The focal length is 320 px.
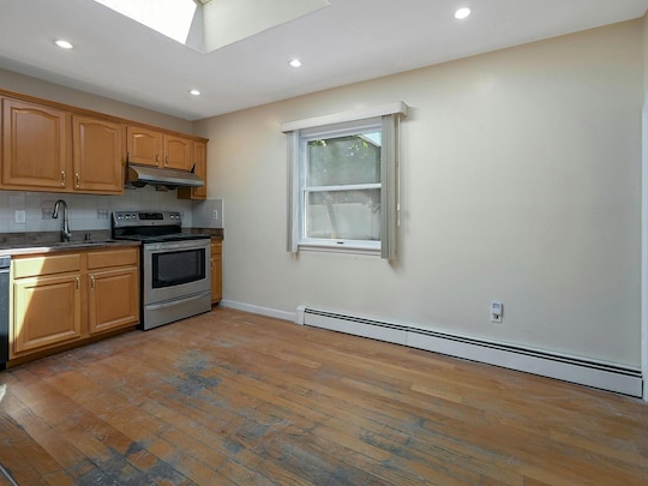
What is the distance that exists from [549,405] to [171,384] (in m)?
2.48

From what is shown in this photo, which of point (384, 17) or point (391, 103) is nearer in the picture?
point (384, 17)

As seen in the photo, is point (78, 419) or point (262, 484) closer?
point (262, 484)

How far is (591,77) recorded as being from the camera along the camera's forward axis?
6.99ft

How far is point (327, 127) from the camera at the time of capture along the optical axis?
3.34m

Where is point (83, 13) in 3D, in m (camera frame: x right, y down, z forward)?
(-1.54, -1.47, 2.16)

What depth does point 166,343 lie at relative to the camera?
306 cm

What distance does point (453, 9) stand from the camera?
6.54 feet

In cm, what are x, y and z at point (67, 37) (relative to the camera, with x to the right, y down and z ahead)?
(-185, -149, 245)

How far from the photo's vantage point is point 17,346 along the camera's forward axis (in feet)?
8.55

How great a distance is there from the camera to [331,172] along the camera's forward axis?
3453 millimetres

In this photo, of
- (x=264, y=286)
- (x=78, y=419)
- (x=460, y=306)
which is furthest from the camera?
(x=264, y=286)

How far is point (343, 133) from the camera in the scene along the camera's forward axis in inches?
130

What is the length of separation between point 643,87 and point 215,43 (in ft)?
9.96

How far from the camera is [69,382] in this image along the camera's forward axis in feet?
7.81

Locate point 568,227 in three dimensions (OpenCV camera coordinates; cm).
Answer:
(177, -11, 224)

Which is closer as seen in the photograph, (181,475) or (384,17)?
(181,475)

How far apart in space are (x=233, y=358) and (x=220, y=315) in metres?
1.29

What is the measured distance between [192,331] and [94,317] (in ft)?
2.77

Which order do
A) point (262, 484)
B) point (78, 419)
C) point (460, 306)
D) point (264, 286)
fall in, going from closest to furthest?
point (262, 484) → point (78, 419) → point (460, 306) → point (264, 286)

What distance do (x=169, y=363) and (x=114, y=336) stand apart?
1.02m

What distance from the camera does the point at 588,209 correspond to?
7.11 feet

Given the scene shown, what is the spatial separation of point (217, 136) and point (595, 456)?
15.0 ft
